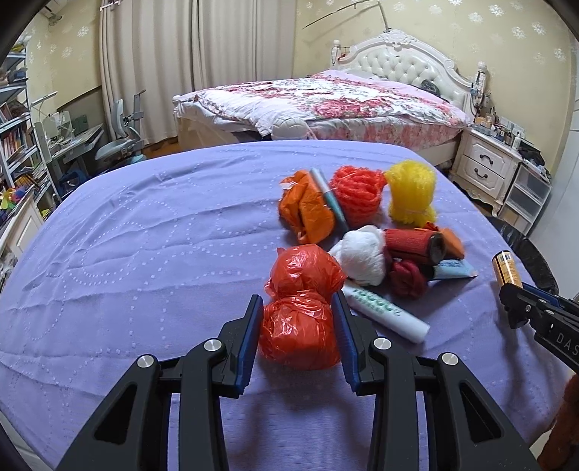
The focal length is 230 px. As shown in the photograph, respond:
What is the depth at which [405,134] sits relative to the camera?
0.879 meters

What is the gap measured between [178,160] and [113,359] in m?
0.341

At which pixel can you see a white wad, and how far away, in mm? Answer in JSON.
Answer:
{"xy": [363, 254], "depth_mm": 151}

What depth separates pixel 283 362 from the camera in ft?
0.322

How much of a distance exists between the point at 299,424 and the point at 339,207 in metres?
0.175

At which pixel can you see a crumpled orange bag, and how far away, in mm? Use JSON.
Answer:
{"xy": [307, 213], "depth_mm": 186}

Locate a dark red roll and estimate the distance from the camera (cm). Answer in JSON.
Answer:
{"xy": [412, 245], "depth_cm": 14.1}

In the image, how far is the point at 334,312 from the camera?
0.102 meters

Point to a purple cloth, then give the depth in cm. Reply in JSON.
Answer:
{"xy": [143, 254], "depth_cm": 19.3}

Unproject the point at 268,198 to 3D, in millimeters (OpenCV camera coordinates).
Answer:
(-23, -42, 257)

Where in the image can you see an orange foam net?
(356,194)

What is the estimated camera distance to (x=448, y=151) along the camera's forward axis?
1.309 meters

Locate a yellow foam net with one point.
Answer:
(410, 194)

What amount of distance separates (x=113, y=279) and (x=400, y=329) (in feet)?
0.791

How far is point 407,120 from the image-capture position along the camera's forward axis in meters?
0.857

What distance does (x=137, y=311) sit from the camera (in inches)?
5.76

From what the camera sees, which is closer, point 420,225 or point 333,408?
point 333,408

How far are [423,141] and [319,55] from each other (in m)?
2.473

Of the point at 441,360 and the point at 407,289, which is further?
the point at 407,289

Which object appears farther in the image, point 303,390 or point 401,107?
point 401,107

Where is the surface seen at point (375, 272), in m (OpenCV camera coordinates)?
(0.059, 0.025, 0.150)

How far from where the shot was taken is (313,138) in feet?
1.948

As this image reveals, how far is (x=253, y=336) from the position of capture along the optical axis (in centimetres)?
8.7
